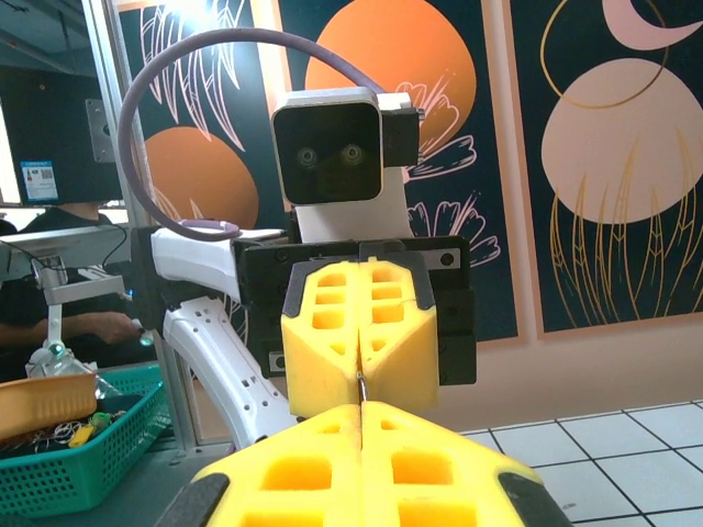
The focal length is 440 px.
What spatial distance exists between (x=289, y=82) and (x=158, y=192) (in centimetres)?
27.9

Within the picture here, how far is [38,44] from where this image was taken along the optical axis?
12.432 feet

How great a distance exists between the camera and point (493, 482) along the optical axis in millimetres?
61

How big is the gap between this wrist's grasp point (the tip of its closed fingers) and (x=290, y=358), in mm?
47

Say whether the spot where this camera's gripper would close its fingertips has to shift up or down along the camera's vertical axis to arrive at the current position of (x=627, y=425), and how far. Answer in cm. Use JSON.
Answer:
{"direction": "down", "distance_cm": 18.7}

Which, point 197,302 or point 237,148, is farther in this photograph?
point 237,148

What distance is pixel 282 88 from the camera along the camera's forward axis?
2.236 feet

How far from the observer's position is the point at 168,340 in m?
0.480

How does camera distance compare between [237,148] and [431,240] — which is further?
[237,148]

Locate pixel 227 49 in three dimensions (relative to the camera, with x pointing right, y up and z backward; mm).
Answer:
(-194, 343, -677)

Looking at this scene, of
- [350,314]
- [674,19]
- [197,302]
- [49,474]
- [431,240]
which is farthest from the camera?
[674,19]

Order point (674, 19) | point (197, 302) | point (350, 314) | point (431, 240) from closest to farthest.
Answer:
1. point (350, 314)
2. point (431, 240)
3. point (197, 302)
4. point (674, 19)

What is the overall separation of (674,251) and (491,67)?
417 mm

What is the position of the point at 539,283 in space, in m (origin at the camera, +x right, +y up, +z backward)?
(0.308, -0.026, -0.706)

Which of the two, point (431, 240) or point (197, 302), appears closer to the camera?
point (431, 240)

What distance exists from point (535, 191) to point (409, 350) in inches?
25.41

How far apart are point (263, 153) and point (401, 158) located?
21.97 inches

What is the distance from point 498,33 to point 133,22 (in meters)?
0.570

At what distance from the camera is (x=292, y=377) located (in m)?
0.135

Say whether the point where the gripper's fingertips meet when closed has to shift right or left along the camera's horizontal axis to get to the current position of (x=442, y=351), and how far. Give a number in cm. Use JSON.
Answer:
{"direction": "right", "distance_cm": 3.8}

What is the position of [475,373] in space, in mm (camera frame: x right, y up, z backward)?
(55, -47, -192)

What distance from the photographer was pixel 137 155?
0.691 m

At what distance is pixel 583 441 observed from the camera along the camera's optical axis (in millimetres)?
582

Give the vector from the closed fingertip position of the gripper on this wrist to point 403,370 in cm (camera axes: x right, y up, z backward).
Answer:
(1.3, 0.6, -2.9)

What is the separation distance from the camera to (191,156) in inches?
27.66

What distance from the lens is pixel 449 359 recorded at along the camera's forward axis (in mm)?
191

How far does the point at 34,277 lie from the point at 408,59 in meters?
0.729
